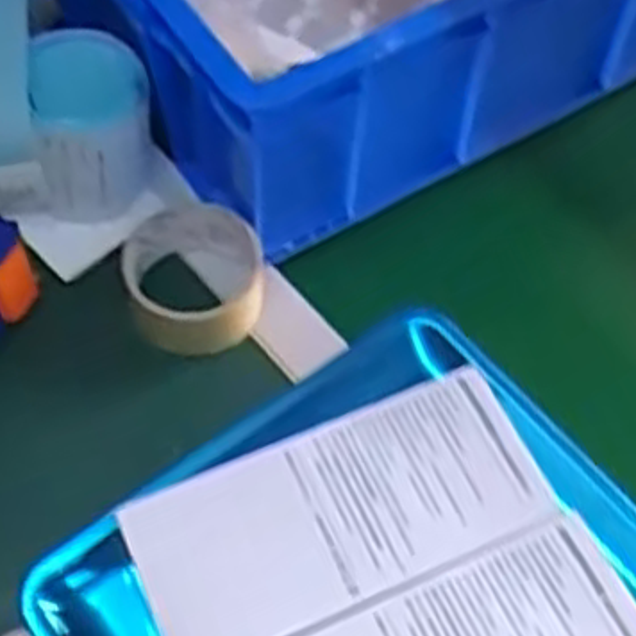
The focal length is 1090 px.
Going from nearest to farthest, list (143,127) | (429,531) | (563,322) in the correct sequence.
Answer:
(429,531) → (143,127) → (563,322)

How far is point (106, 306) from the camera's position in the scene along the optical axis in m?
0.673

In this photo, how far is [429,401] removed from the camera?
1.509 feet

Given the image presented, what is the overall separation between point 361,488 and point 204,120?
0.307 metres

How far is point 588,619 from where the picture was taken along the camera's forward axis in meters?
0.419

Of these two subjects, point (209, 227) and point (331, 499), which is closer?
point (331, 499)

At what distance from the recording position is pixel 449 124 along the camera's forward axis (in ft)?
2.287

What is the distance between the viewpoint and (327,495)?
43.8 cm

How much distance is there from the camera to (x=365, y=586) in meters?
0.420

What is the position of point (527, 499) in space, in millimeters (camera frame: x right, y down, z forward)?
(83, 71, 443)

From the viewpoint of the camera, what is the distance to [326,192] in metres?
0.678

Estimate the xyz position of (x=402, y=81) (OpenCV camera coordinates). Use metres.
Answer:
(0.049, -0.136, 0.623)

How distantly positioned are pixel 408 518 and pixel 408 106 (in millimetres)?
295

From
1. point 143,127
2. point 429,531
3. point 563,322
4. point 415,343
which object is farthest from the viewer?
point 563,322

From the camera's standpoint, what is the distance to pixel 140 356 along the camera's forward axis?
2.239 ft

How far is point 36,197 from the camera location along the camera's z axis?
0.677 m

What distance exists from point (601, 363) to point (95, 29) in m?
0.587

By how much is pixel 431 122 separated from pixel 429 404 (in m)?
0.278

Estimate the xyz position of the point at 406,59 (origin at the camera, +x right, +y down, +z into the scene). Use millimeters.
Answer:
(49, -144, 606)

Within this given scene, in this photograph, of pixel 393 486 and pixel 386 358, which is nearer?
pixel 393 486

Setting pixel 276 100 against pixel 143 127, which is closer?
pixel 276 100

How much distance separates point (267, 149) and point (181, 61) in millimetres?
77

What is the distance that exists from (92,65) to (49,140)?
7.4cm
